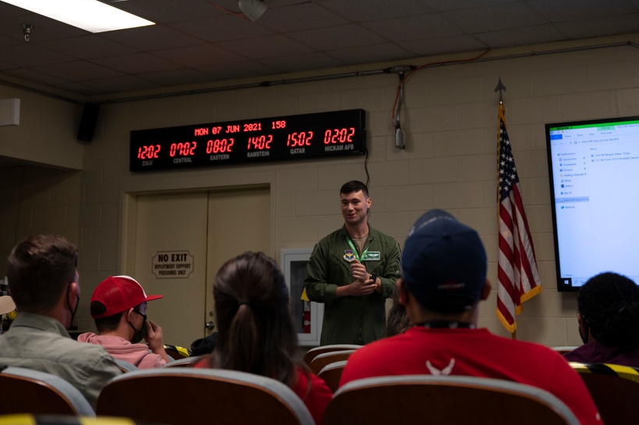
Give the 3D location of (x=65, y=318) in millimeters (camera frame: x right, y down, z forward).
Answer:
(-632, 264, 2025)

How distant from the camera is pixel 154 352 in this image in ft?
10.9

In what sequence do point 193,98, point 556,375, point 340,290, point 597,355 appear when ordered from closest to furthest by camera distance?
1. point 556,375
2. point 597,355
3. point 340,290
4. point 193,98

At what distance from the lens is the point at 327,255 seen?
4.73 meters

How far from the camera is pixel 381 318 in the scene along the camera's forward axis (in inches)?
181

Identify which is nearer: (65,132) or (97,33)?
(97,33)

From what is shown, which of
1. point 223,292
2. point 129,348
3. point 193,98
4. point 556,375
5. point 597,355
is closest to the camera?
point 556,375

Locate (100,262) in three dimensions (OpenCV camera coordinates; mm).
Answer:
(-1988, 452, 7389)

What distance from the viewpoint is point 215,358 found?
1.69 meters

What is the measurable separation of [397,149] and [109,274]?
2.93 meters

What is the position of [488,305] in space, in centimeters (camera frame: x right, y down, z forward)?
(123, 68, 594)

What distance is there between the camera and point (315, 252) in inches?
187

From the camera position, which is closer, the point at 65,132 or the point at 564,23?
the point at 564,23

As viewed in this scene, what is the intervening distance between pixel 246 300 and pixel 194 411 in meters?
0.35

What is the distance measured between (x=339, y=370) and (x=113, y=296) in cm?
117

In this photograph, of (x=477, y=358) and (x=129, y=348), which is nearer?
(x=477, y=358)

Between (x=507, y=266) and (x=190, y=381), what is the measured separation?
182 inches

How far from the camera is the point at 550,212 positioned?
19.0 feet

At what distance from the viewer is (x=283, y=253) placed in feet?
21.5

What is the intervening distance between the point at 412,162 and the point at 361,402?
5.09 meters

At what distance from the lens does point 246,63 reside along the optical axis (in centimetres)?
649

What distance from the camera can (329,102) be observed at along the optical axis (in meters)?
6.61

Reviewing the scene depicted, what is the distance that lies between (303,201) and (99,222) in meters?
2.07
